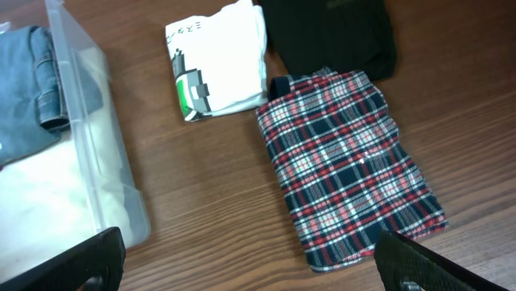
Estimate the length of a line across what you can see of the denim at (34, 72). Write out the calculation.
True size ≈ 18.3 cm
Edges: (34, 27), (34, 153)
Apparent size = 153 - 27 = 126 px
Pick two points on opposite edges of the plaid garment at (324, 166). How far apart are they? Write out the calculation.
True size ≈ 16.5 cm
Edges: (280, 184), (397, 139)
Apparent size = √((397 - 280)² + (184 - 139)²) = 125 px
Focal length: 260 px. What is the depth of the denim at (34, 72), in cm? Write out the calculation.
Depth = focal length · true size / apparent size = 260 · 18.3 / 126 = 37.8 cm
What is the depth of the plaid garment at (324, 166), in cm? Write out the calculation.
Depth = focal length · true size / apparent size = 260 · 16.5 / 125 = 34.3 cm
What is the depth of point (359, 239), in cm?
31.0
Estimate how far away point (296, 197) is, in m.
0.334
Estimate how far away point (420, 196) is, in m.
0.319
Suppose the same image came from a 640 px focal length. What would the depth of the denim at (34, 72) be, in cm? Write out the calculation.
Depth = focal length · true size / apparent size = 640 · 18.3 / 126 = 93.0 cm
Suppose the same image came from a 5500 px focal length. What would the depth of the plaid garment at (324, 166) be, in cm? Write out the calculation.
Depth = focal length · true size / apparent size = 5500 · 16.5 / 125 = 726.0 cm
